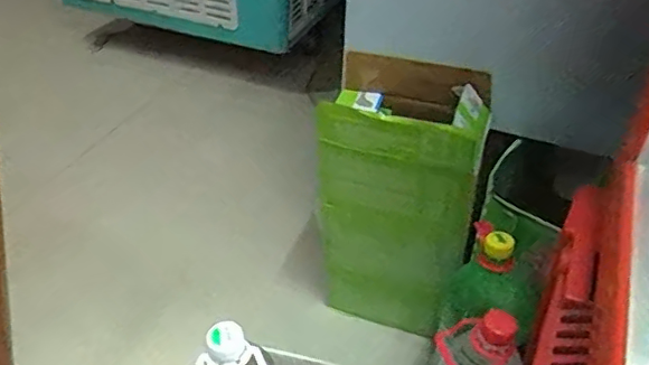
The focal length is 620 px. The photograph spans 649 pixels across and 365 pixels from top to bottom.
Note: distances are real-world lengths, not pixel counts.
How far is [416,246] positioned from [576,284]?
268 millimetres

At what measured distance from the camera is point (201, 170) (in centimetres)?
141.2

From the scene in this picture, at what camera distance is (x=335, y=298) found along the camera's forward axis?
0.955m

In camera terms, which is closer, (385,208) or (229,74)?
(385,208)

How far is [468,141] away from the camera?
67.3 centimetres

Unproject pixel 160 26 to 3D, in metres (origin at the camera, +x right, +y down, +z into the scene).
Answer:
(-0.374, -0.356, 1.424)

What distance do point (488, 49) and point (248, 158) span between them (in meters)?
0.754

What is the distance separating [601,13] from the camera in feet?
1.572

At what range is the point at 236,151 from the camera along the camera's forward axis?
4.579 feet

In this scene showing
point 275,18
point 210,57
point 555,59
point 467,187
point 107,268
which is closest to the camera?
point 555,59

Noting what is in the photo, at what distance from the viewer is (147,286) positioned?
0.960 metres

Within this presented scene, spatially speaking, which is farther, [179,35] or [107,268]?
[179,35]

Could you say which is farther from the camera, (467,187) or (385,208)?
(385,208)

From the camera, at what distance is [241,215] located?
131.3 centimetres

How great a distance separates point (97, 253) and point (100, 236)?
2.8 centimetres

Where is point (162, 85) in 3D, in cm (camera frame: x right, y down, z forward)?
(-37.9, -22.7, 146.3)

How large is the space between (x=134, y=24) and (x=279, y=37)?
14.78 inches

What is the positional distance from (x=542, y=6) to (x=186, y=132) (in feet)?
3.433

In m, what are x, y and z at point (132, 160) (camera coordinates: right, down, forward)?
(-0.454, -0.052, 1.477)

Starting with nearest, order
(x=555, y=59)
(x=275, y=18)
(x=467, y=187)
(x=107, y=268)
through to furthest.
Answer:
(x=555, y=59) < (x=467, y=187) < (x=107, y=268) < (x=275, y=18)

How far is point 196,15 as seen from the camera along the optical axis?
1363 mm

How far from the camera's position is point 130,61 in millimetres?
1464

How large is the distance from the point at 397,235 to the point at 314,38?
29.17 inches
